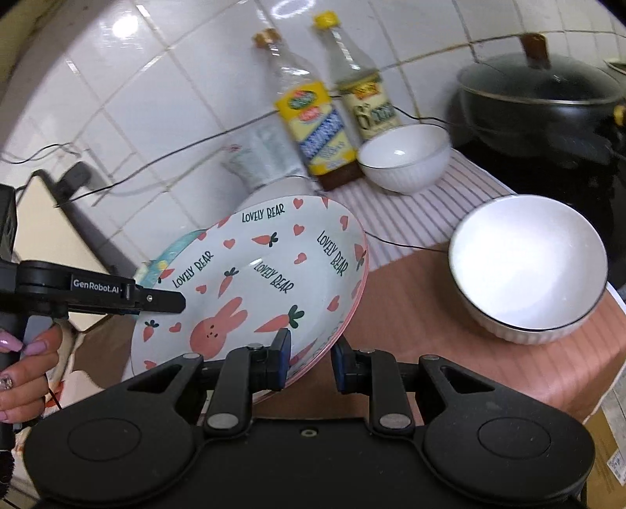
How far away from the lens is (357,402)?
0.206 metres

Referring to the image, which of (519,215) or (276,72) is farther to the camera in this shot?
(276,72)

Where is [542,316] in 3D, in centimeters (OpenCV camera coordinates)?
(17.6, 3.5, 16.5)

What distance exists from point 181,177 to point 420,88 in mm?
449

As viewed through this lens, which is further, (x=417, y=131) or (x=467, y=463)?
(x=417, y=131)

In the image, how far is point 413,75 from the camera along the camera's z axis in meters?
0.386

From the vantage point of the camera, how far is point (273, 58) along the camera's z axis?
327 millimetres

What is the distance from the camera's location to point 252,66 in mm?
362

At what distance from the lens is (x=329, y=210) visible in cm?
20.0

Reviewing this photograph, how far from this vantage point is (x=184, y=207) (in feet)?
1.669

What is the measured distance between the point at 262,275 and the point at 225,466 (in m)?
0.174

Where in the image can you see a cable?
(164, 156)

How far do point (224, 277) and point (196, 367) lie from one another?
15.4 cm

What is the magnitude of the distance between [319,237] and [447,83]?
0.432 m

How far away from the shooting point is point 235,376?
0.250 ft

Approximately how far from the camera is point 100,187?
1.452 ft

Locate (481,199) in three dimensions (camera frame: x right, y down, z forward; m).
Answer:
(0.197, -0.080, 0.285)

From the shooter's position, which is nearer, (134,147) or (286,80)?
(286,80)
